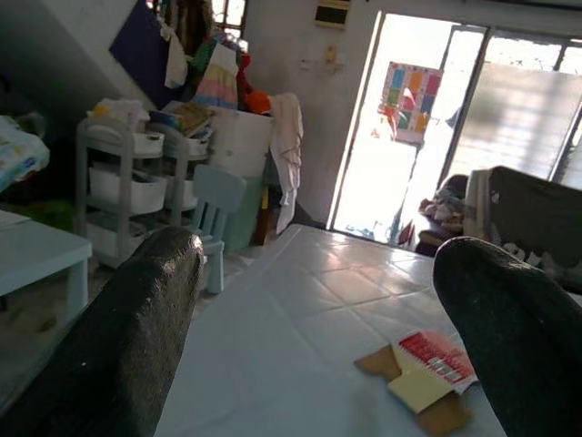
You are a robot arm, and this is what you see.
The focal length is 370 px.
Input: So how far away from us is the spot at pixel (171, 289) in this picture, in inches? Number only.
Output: 3.0
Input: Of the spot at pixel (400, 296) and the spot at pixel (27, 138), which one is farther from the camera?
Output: spot at pixel (27, 138)
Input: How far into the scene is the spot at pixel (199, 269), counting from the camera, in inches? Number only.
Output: 3.7
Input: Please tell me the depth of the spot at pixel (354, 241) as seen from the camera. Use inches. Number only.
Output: 34.1
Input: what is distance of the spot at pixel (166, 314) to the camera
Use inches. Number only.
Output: 2.9
